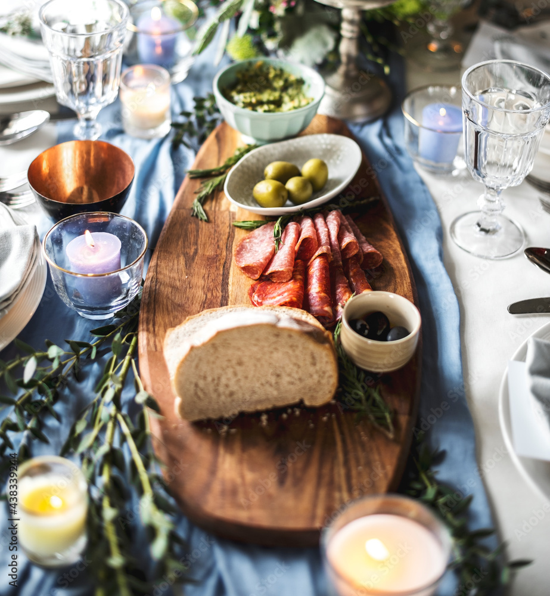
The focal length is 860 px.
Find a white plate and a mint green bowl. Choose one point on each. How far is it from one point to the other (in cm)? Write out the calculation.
White plate: at (297, 155), depth ≈ 86.5 cm
Mint green bowl: at (269, 120), depth ≈ 85.1 cm
Offset across the image ≈ 4.3 cm
Depth offset = 86.5 − 85.1 = 1.4 cm
Total distance = √(offset across the image² + depth offset²) = √(4.3² + 1.4²) = 4.5 cm
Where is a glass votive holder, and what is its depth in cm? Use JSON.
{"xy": [52, 510], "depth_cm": 56.5}
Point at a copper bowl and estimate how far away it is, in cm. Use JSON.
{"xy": [81, 177], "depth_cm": 80.4}
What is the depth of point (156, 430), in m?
0.644
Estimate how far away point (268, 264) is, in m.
0.748
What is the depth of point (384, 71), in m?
1.033
